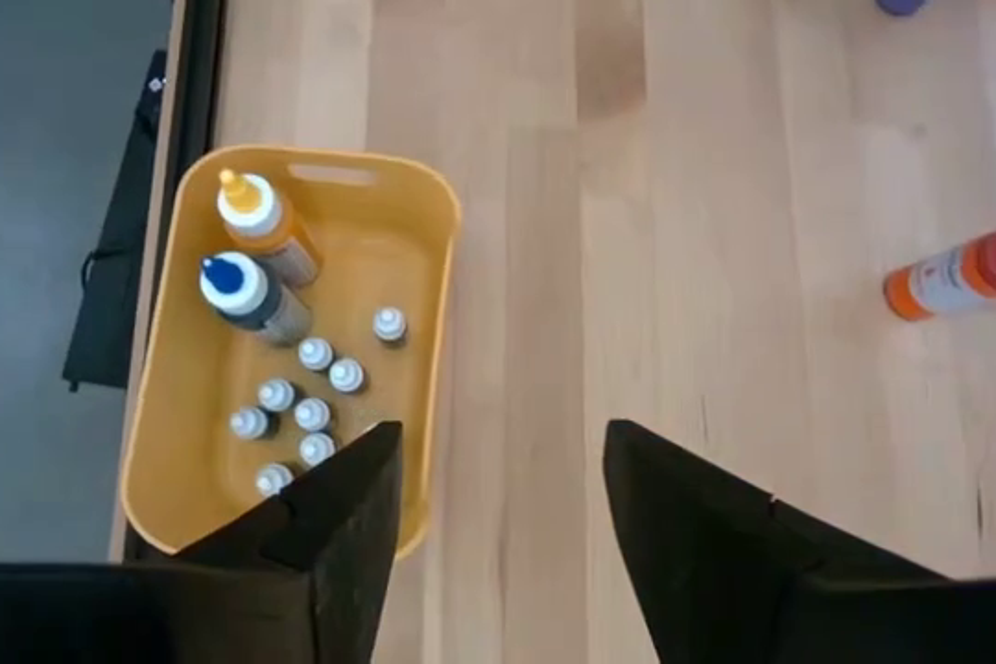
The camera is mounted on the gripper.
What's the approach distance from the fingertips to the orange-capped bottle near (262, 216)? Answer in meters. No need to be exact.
I'd say 0.19 m.

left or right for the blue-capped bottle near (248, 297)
Easy: left.

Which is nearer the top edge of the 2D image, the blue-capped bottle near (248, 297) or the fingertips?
The blue-capped bottle near (248, 297) is closer to the top edge than the fingertips.

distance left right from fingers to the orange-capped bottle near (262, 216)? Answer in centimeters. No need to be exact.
Best guess: 10 cm left.

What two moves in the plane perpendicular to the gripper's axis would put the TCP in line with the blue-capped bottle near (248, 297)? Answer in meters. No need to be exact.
The gripper should go 0.10 m left and 0.02 m down.

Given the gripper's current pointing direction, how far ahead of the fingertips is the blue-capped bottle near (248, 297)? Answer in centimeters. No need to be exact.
That'd be 17 cm.

